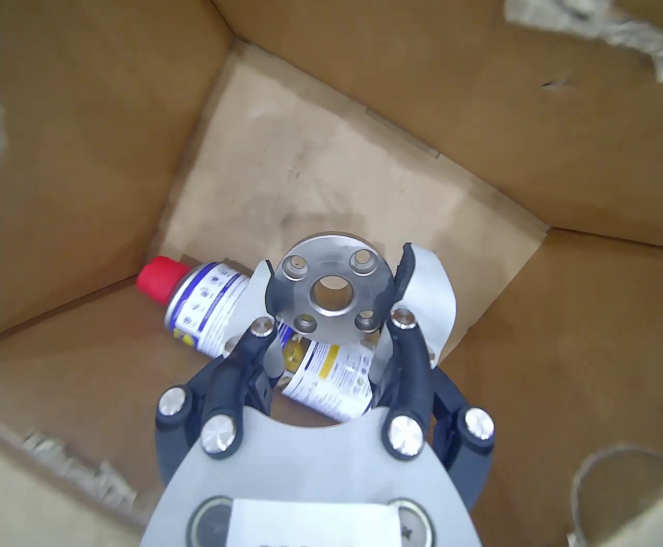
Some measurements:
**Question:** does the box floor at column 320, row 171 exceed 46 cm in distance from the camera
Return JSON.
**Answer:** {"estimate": false}

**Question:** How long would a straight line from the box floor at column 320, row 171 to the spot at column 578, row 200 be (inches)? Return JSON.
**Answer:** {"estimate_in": 6.6}

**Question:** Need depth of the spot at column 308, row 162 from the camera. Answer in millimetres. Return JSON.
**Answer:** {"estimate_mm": 195}

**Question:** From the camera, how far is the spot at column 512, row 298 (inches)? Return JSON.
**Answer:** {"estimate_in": 7.6}

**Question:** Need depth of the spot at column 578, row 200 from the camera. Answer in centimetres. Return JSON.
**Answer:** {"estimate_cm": 12.9}

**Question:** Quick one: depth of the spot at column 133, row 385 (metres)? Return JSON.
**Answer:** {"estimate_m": 0.142}

